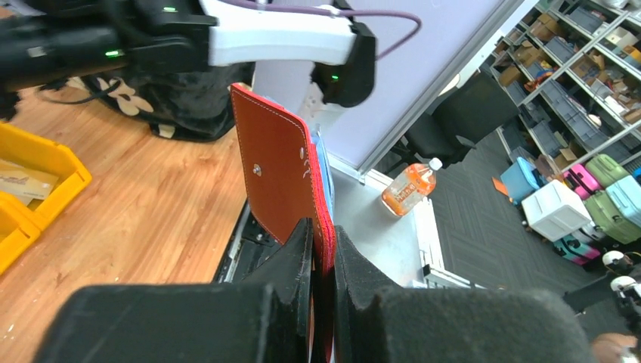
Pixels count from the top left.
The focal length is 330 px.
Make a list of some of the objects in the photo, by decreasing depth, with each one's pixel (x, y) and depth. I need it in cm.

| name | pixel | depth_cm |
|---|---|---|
| cardboard box | [512, 73] | 537.1 |
| cardboard box | [526, 54] | 526.2 |
| cardboard box | [545, 27] | 509.8 |
| gray storage bin | [535, 68] | 499.0 |
| gray storage bin | [557, 45] | 472.7 |
| gray storage bin | [583, 17] | 450.0 |
| gray storage bin | [519, 151] | 443.3 |
| cardboard box | [586, 68] | 426.6 |
| gray storage bin | [550, 145] | 423.4 |
| white box | [620, 37] | 396.0 |
| blue plastic bin | [519, 181] | 381.6 |
| gray storage bin | [617, 150] | 369.8 |
| pink suitcase | [582, 182] | 362.0 |
| green suitcase | [607, 171] | 347.5 |
| green suitcase | [607, 217] | 327.9 |
| white box | [553, 211] | 323.2 |
| black office chair | [473, 111] | 254.0 |
| yellow plastic bin | [17, 146] | 50.7 |
| yellow plastic bin | [17, 233] | 44.1 |

